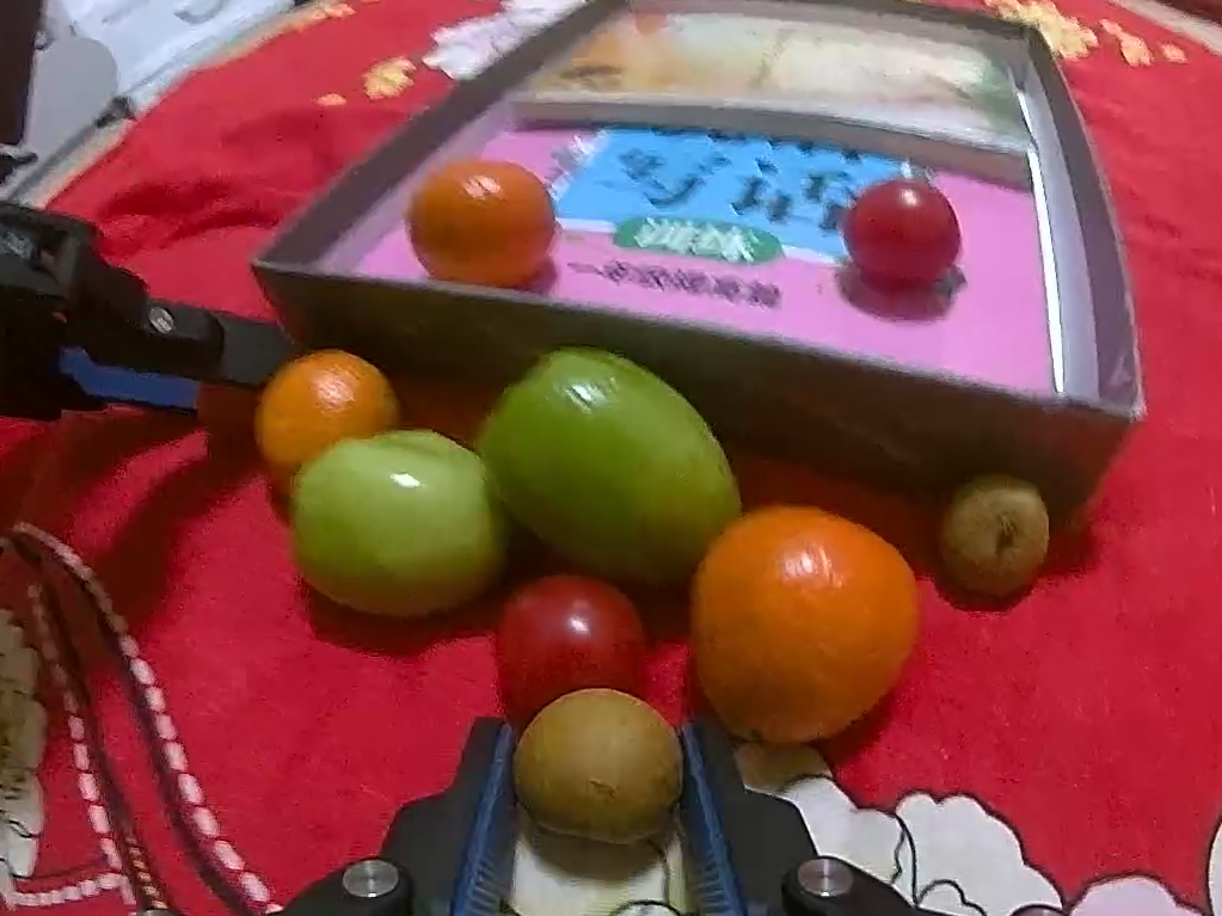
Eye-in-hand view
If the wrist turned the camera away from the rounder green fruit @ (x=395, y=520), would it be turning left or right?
right

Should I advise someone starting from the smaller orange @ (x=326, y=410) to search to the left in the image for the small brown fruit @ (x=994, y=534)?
no

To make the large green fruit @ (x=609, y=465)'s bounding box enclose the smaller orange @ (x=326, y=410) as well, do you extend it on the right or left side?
left

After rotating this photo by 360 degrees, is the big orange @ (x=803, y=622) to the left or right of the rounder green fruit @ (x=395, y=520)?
right

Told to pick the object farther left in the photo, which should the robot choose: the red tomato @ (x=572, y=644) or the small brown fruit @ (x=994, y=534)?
the red tomato

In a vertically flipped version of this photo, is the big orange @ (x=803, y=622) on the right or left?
right

